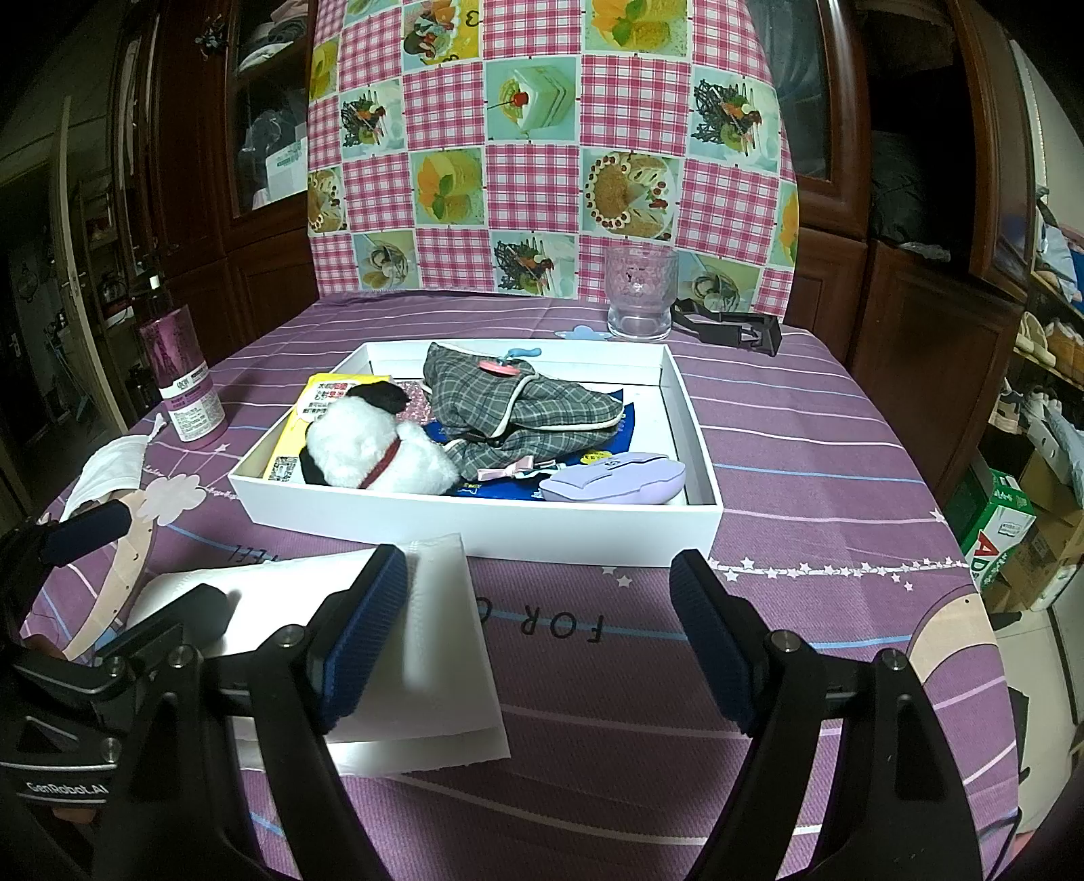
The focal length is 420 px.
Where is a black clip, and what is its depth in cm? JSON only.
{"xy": [754, 331], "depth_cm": 39.6}
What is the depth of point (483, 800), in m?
0.106
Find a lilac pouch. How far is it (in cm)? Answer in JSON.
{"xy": [627, 478], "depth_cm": 18.7}
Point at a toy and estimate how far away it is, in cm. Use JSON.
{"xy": [356, 448], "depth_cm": 18.9}
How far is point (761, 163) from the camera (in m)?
0.355
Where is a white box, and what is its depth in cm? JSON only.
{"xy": [494, 527], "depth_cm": 18.6}
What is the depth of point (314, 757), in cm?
4.2
